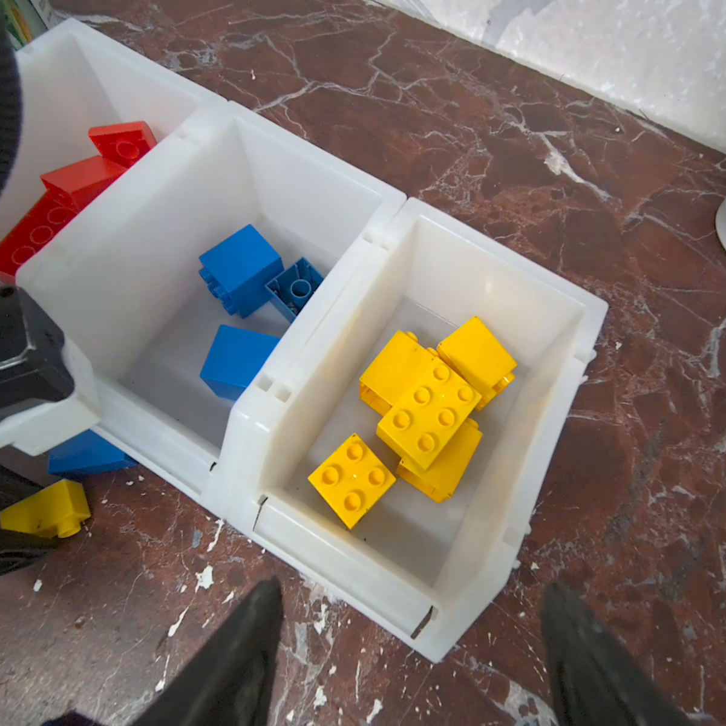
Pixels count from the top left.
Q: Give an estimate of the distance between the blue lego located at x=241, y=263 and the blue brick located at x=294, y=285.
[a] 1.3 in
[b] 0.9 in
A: [a]
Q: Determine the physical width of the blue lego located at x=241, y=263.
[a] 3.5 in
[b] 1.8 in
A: [b]
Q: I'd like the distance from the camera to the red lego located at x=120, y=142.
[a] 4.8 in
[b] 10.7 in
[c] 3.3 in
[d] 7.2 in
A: [b]
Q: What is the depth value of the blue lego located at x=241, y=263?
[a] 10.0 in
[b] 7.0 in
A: [a]
